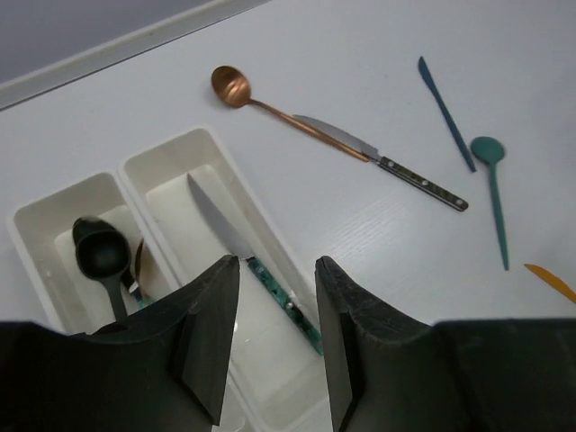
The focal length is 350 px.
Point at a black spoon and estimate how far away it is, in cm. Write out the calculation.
Position in the image: (103, 249)
Endpoints: (97, 217), (111, 306)
Size in the image = √((111 − 97)² + (306 − 217)²) = 90 px
True size ≈ 8.6 cm
Depth = focal length × true size / size in the image = 350 × 8.6 / 90 = 33.4 cm
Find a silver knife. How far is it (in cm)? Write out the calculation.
Position in the image: (387, 164)
Endpoints: (307, 116), (465, 208)
Size in the image = √((465 − 307)² + (208 − 116)²) = 183 px
True size ≈ 21.9 cm
Depth = focal length × true size / size in the image = 350 × 21.9 / 183 = 41.9 cm
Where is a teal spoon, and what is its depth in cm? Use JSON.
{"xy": [487, 148], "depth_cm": 44.7}
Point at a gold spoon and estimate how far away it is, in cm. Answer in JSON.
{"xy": [230, 85], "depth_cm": 41.5}
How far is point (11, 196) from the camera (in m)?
0.361
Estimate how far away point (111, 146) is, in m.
0.394
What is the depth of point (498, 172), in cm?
44.1
